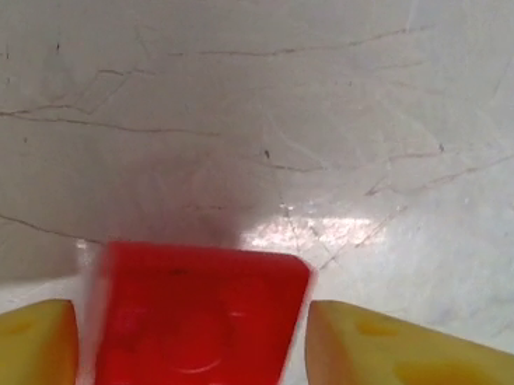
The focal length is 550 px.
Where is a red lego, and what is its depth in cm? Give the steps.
Location: (198, 326)
Endpoints: (99, 348), (284, 362)
Apparent span = √((284 − 99)² + (362 − 348)²) = 186 px
Physical span ≈ 3.1 cm
Distance = focal length × physical span / apparent span = 550 × 3.1 / 186 = 9.2 cm
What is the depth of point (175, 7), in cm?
9.2
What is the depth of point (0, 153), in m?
0.10
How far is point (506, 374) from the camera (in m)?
0.07
